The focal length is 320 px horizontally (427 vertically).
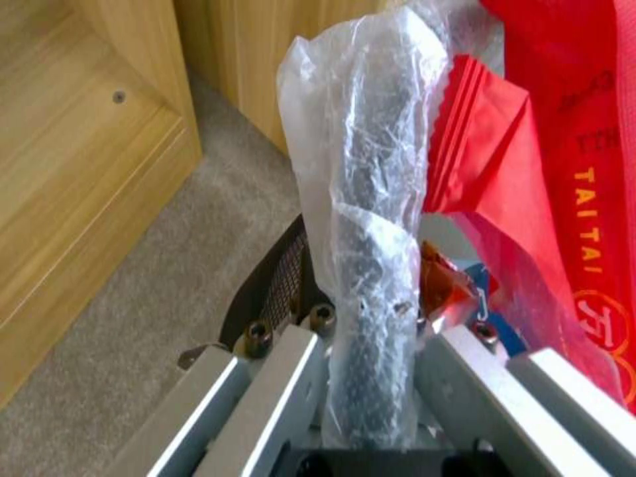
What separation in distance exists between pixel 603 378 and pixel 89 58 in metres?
0.524

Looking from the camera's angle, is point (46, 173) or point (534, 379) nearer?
point (534, 379)

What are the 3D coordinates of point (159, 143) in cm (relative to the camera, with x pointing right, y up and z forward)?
(-18.8, 8.7, 38.3)

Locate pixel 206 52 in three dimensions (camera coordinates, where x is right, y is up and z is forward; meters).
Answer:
(-0.164, 0.210, 0.476)

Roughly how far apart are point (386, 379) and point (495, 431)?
0.092 ft

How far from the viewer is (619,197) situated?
10.7 cm

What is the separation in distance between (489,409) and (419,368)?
0.025 meters

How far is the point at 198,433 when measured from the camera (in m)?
0.072

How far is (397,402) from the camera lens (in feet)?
0.294

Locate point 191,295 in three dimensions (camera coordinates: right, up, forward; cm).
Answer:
(-16.8, -5.5, 43.2)

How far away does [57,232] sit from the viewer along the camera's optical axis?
335 millimetres

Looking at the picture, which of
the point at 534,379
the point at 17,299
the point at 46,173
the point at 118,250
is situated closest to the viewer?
the point at 534,379

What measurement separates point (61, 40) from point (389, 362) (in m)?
0.505

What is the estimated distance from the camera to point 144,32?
1.094ft

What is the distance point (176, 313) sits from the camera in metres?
0.422

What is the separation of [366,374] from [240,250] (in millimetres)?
392

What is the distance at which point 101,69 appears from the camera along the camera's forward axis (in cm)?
39.6

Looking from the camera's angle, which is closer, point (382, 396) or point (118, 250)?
point (382, 396)

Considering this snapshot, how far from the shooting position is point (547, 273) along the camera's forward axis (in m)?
0.124

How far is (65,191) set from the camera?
1.141ft

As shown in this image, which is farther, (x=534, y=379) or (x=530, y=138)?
(x=530, y=138)

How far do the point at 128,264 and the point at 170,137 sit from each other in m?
0.142

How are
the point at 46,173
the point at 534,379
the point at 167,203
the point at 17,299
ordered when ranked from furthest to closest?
the point at 167,203
the point at 46,173
the point at 17,299
the point at 534,379
